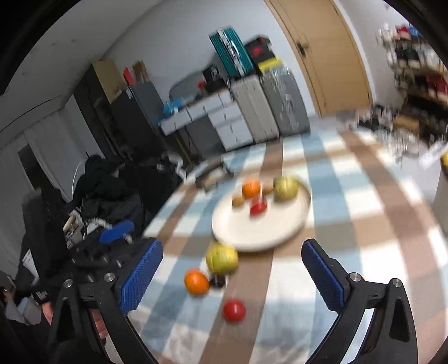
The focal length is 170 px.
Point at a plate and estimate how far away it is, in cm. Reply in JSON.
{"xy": [237, 229], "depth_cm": 33.6}
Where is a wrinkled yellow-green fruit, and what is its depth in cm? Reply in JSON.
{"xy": [221, 258], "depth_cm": 24.3}
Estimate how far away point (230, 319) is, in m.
0.181
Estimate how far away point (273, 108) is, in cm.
192.5
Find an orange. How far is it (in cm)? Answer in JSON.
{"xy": [196, 282], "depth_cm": 23.0}
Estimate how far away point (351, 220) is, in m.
0.233
